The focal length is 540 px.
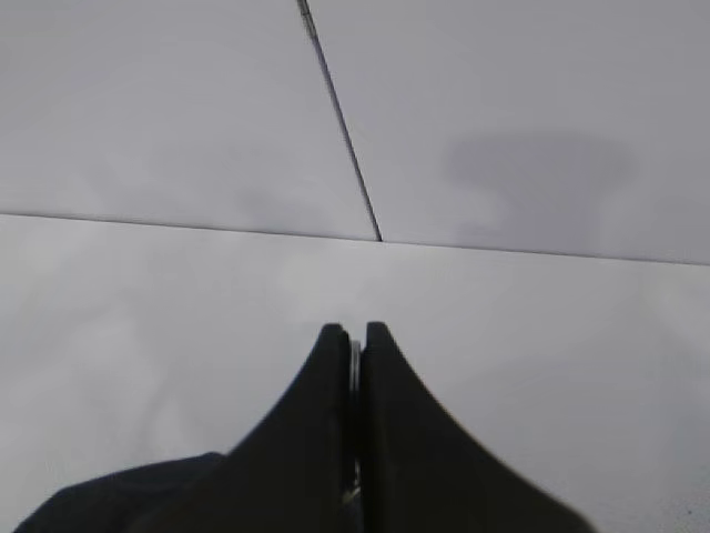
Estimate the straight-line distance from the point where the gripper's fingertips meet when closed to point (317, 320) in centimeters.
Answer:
25.1

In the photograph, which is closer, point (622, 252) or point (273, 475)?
point (273, 475)

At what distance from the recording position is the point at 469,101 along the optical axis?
277 mm

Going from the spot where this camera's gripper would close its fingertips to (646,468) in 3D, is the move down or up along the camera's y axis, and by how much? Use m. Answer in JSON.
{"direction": "down", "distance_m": 0.081}

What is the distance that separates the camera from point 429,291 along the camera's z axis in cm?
35.9

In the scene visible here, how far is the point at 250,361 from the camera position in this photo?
1.191ft

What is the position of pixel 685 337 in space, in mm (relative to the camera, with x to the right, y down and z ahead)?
(177, 49, 296)

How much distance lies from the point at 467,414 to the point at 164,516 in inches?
10.50

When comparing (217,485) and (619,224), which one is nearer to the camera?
(217,485)

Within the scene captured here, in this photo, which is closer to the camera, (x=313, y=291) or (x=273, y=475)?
(x=273, y=475)

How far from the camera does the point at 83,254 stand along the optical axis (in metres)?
0.468

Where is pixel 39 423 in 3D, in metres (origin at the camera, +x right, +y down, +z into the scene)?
(-0.215, 0.120, 0.372)

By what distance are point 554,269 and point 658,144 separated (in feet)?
0.332

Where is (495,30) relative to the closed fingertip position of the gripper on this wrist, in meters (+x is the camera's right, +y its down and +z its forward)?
(0.062, -0.121, 0.122)

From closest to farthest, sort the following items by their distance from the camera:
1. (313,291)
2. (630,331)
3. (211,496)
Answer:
(211,496)
(630,331)
(313,291)

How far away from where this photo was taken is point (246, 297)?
39.8 cm

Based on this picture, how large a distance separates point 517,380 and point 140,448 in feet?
0.769

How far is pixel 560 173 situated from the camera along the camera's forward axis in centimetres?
29.8

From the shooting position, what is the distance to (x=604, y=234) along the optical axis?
0.328 metres

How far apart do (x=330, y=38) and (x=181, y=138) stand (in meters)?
0.144

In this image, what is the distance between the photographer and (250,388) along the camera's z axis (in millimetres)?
350

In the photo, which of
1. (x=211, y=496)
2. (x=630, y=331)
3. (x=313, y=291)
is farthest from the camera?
(x=313, y=291)

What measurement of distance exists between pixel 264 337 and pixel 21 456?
17.4 cm

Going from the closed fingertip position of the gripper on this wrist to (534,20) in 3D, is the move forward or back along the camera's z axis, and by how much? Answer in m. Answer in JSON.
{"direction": "forward", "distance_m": 0.113}

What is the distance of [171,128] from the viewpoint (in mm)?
361

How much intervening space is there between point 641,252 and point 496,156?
114mm

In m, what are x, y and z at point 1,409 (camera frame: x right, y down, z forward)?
(-0.252, 0.115, 0.388)
